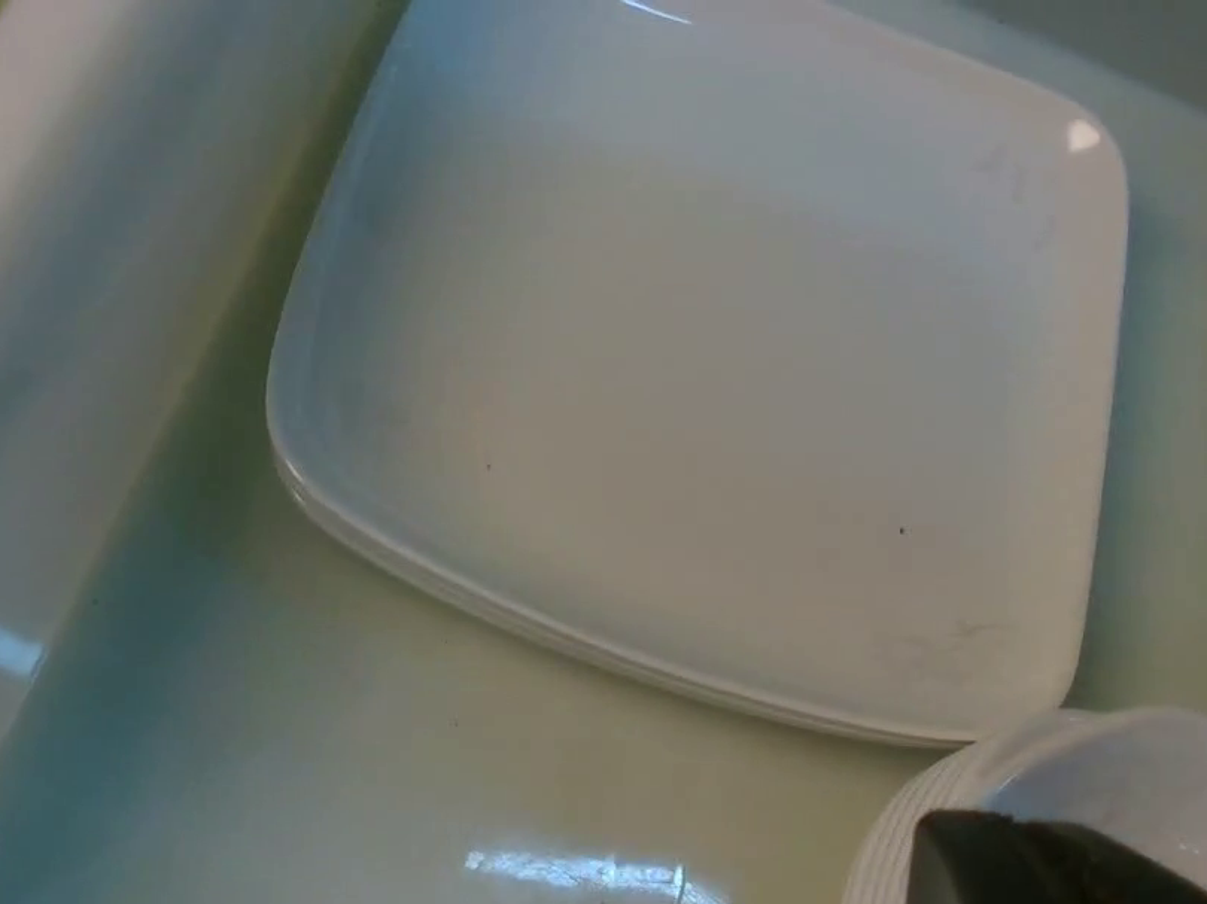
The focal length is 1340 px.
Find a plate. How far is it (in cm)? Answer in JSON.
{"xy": [695, 367], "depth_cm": 39.3}
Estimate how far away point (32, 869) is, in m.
0.319
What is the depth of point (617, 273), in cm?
39.7
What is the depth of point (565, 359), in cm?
38.3
